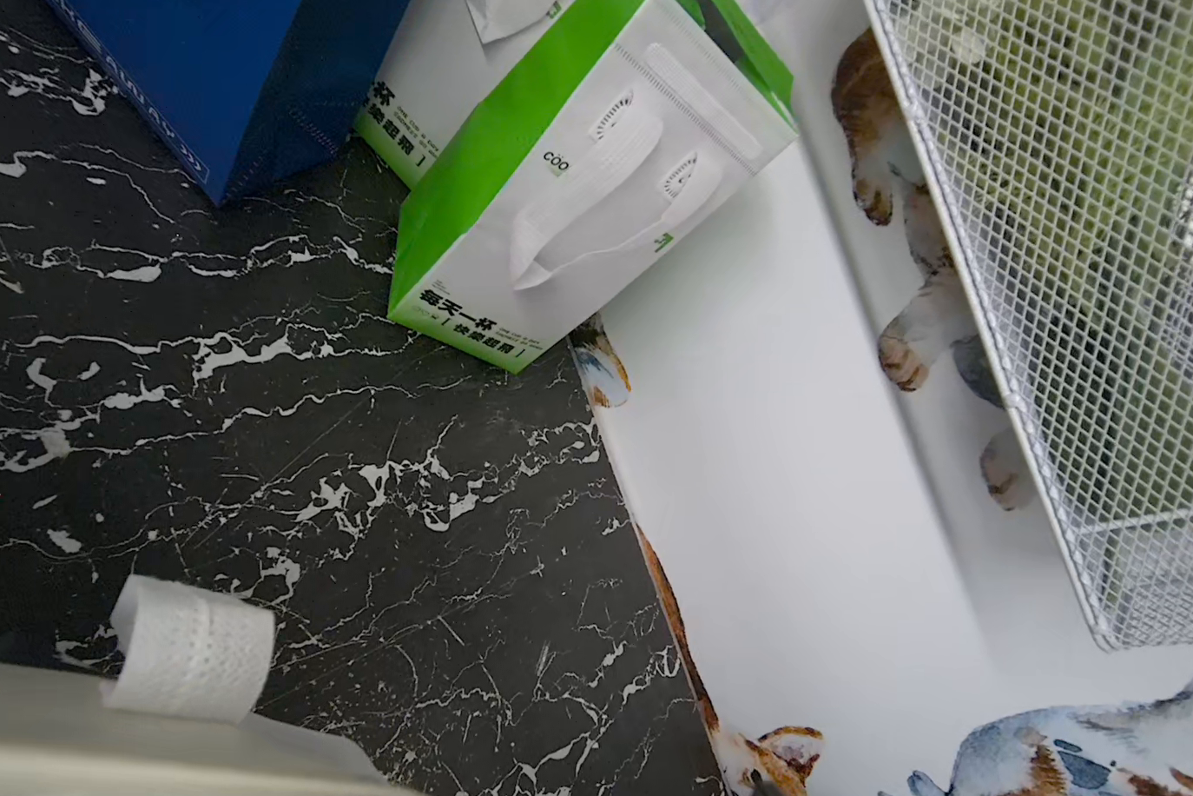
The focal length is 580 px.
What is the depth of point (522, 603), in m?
0.451
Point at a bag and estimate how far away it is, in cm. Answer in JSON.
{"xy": [629, 124], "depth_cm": 29.0}
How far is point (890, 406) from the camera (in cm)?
42.0
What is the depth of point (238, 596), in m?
0.324
